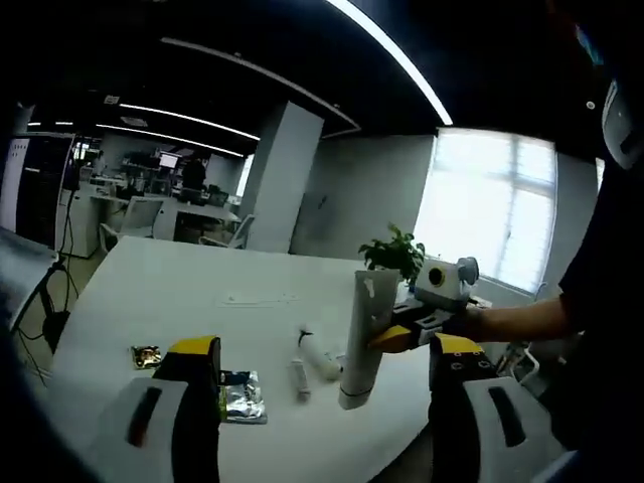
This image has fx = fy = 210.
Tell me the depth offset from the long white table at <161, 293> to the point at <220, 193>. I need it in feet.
10.0 feet
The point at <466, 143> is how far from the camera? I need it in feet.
7.0 feet
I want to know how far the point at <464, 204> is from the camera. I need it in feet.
7.1 feet
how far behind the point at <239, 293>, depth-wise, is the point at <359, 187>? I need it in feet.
9.0 feet
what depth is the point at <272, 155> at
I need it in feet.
9.4 feet
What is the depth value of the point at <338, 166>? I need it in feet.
12.6 feet
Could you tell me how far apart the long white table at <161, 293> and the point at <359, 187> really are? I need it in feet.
10.7 feet
